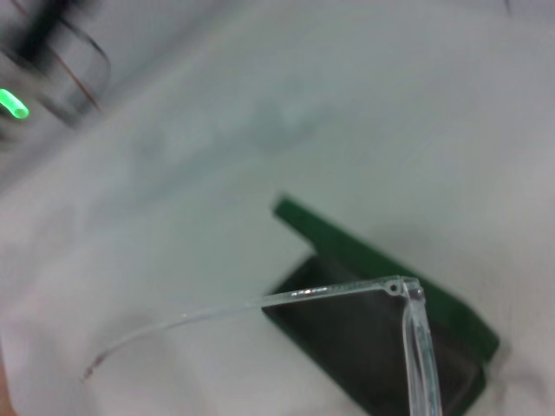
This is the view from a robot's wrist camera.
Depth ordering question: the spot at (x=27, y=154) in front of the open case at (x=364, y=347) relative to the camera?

No

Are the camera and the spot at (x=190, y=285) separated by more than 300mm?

Yes

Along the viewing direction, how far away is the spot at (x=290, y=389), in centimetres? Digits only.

35.6

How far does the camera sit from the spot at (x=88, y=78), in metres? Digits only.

0.703

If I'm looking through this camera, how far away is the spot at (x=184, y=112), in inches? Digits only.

27.4

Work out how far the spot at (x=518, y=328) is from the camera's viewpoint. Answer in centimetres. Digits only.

32.5

